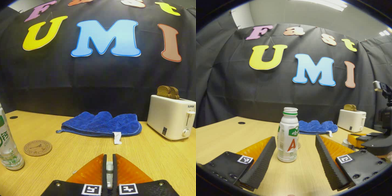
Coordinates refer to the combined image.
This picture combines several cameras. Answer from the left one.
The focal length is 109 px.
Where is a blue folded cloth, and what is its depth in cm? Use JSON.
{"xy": [100, 124], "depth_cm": 39.0}
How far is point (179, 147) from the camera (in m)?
0.269
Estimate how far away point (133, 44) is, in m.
0.493
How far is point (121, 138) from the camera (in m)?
0.354
